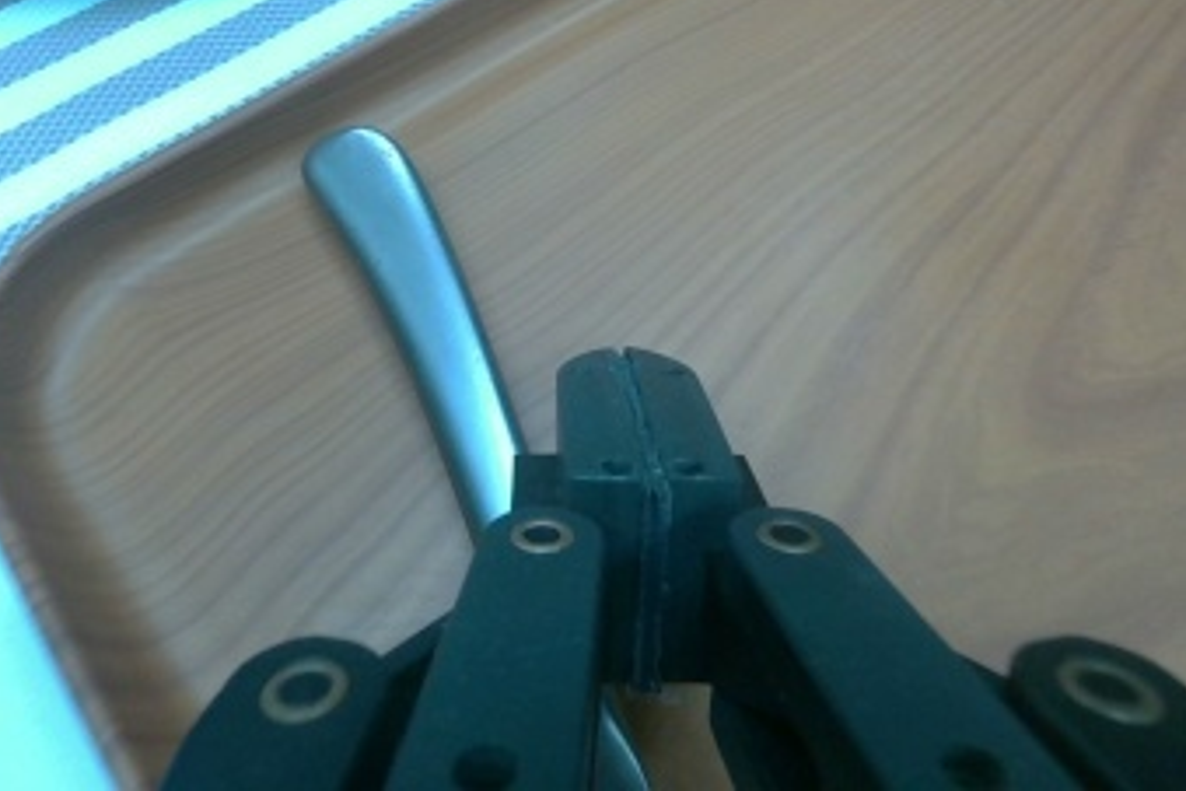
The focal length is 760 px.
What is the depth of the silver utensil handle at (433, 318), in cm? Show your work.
Physical size ≈ 1.3 cm
Opposite edges: (398, 335), (471, 301)
Apparent size = √((471 − 398)² + (335 − 301)²) = 81 px
Distance from the camera = focal length × physical size ÷ apparent size = 760 × 1.3 ÷ 81 = 12.2 cm
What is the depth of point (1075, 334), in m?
0.12
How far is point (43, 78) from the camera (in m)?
0.15
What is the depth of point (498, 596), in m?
0.06
